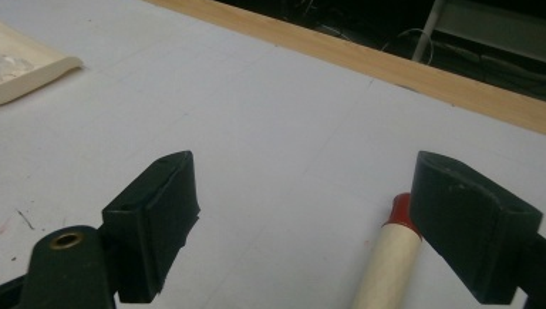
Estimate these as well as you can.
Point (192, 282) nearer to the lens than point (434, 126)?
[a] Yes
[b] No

[a]

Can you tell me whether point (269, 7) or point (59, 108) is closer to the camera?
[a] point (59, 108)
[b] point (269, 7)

[a]

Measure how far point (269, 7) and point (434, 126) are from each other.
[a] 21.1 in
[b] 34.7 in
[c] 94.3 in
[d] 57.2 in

[d]

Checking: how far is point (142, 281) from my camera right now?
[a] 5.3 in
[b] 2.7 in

[b]

